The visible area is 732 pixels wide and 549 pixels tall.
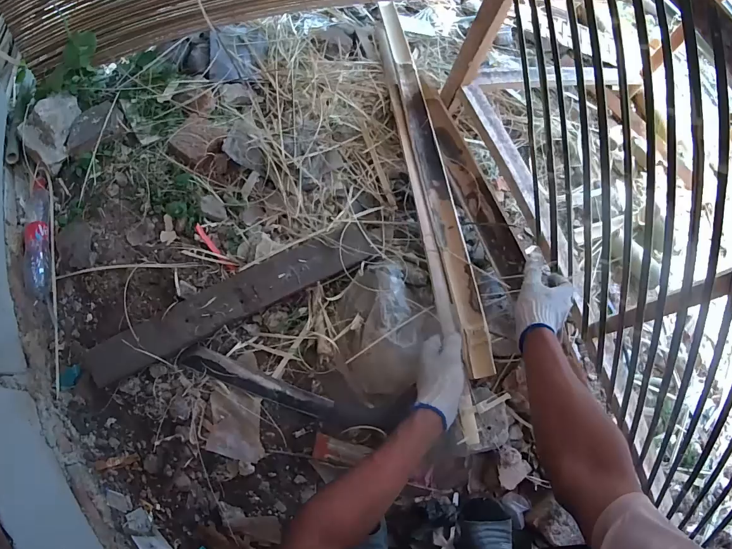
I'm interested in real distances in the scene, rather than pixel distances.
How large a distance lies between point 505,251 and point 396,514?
1.684ft

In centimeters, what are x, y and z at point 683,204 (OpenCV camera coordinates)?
(100.3, -21.5, 92.6)

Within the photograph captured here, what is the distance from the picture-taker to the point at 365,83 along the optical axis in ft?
2.577

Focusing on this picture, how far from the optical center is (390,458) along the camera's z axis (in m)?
0.409

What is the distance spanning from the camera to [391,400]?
58.4 cm

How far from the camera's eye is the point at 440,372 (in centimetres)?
49.5

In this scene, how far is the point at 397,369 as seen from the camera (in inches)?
23.41

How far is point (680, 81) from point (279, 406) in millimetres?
1888

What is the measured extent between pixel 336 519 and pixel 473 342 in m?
0.351

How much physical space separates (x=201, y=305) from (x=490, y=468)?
0.546m

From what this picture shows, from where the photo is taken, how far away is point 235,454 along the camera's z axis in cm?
53.8

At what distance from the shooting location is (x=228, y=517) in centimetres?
48.4

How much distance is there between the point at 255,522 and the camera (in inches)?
19.59

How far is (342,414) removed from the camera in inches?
22.68

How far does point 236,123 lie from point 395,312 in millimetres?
456

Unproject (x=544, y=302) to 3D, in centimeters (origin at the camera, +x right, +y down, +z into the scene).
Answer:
(24.9, 4.2, 50.6)

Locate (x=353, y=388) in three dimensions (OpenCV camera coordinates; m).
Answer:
(-0.023, 0.181, 0.606)

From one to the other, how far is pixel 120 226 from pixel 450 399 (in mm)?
616
